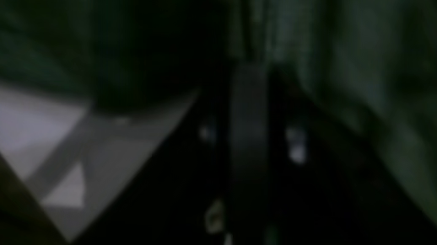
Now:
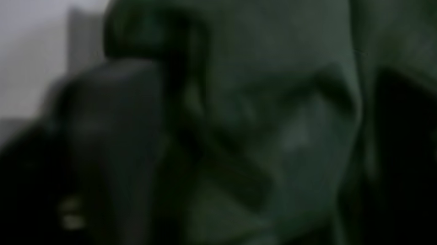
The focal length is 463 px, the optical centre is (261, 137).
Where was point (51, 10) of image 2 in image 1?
out of view
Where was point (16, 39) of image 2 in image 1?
out of view
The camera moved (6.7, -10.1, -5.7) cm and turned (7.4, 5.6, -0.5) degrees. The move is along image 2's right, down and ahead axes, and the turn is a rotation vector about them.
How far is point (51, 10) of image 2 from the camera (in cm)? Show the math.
In image 1: out of view, so can't triangulate
Depth ≈ 17.3 cm
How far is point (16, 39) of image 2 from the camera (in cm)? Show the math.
In image 1: out of view, so can't triangulate
Depth ≈ 17.6 cm
